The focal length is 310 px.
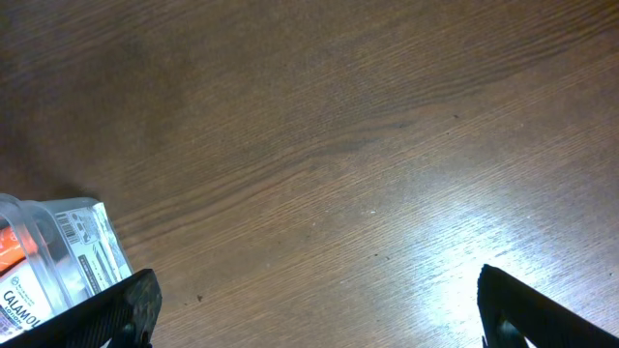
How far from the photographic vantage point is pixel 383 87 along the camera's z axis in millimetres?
286

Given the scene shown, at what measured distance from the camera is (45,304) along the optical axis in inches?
9.46

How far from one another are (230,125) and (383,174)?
0.145m

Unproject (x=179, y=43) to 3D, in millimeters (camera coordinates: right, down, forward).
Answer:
(-112, -114, 274)

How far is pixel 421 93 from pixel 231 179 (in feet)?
0.623

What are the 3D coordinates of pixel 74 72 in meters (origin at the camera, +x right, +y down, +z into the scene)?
(-0.201, -0.087, 0.270)

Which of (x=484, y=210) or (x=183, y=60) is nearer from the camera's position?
(x=183, y=60)

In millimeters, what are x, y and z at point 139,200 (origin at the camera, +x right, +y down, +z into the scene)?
(-148, 24, 276)

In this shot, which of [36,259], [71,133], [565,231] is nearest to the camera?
[36,259]

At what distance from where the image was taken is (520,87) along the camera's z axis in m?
0.294

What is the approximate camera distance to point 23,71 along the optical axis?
26.8 cm

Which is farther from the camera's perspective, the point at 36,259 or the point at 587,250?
the point at 587,250

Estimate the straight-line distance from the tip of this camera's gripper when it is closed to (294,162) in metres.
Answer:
0.194

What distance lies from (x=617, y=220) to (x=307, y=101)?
1.059ft

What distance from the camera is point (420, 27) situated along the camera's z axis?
287 millimetres

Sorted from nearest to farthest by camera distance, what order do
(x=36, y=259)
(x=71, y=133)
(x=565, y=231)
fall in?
(x=36, y=259)
(x=71, y=133)
(x=565, y=231)

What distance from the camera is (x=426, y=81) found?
0.288 meters

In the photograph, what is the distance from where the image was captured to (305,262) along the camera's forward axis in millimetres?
287

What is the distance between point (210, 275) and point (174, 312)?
0.046 m

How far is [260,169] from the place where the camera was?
28.2 centimetres

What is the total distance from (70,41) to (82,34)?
1.2 cm

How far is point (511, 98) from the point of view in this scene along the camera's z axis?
29.3cm

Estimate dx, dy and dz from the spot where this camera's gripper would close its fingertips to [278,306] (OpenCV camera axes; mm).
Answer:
(-26, 88, 192)

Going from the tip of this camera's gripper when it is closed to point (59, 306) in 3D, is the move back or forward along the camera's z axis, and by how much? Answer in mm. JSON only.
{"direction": "forward", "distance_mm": 89}

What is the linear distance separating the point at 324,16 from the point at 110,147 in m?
0.222

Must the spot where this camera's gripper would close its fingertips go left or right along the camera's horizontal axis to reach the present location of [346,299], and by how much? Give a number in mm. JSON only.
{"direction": "right", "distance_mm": 37}

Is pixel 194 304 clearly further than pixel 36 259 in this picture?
Yes
